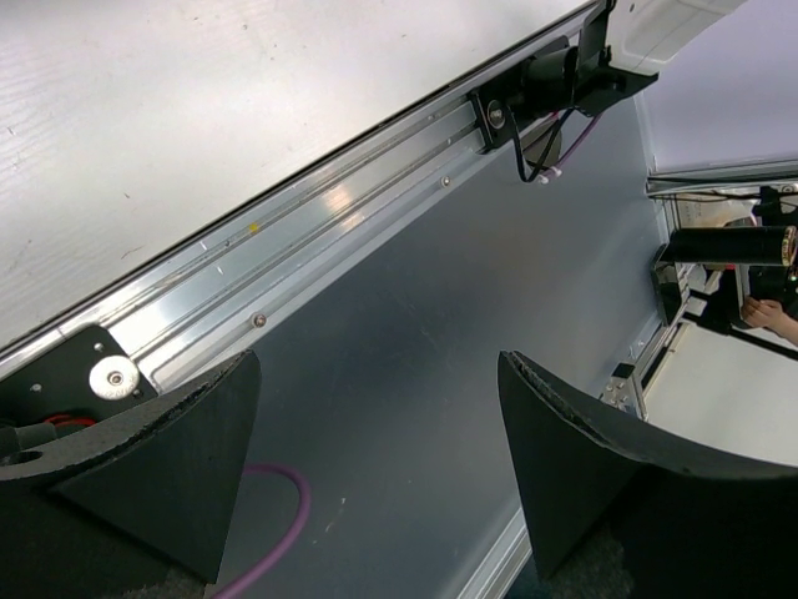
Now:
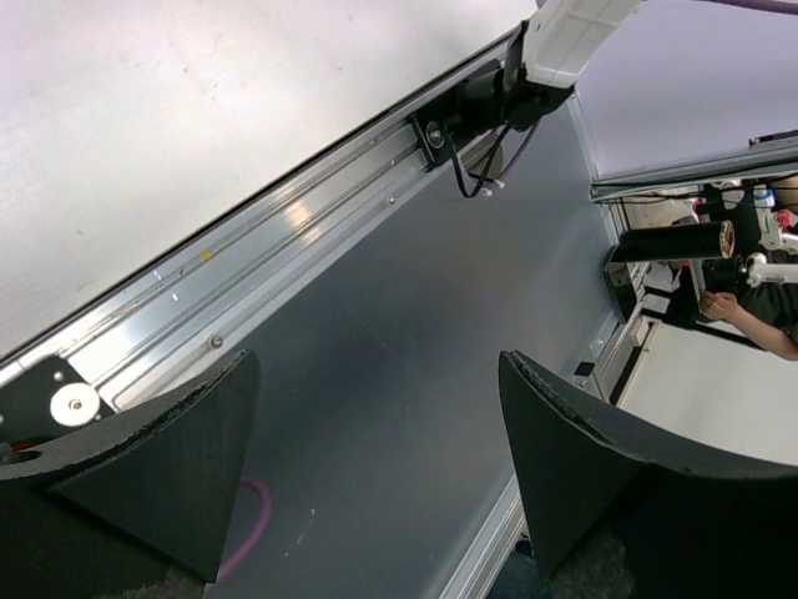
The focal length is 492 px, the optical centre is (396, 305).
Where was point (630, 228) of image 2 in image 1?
[681, 227]
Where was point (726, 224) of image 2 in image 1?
[791, 229]
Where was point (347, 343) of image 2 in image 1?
[390, 329]
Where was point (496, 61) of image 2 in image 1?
[565, 38]
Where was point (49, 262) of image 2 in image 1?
[94, 226]
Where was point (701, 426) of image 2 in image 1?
[723, 432]
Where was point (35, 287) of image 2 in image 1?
[79, 251]
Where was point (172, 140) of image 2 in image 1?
[227, 102]
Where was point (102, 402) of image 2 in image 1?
[141, 376]
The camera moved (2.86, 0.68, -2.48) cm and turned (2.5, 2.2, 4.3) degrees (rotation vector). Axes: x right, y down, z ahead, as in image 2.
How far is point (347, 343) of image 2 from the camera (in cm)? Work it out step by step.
In image 1: (390, 329)
Lens distortion: small
With the camera's turn undone = (390, 329) rotated by (-2.5, -2.2, -4.3) degrees = (374, 352)
Shift in x = 374 - 347 = 27 px
Pixels from centre = 374 - 396 = -22 px
Depth = (focal length × move right - pixels from centre × move ahead) / shift = (492 × 2.86 - (-22) × (-2.48)) / 27 = (1407.12 - 54.56) / 27 = 1352.56 / 27 = 50.1 cm
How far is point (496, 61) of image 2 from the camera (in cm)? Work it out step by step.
In image 1: (565, 38)
Lens distortion: small
With the camera's turn undone = (565, 38) rotated by (-2.5, -2.2, -4.3) degrees = (522, 57)
Shift in x = 522 - 496 = 26 px
Pixels from centre = 522 - 396 = 126 px
Depth = (focal length × move right - pixels from centre × move ahead) / shift = (492 × 2.86 - 126 × (-2.48)) / 26 = (1407.12 - (-312.48)) / 26 = 1719.6 / 26 = 66.1 cm
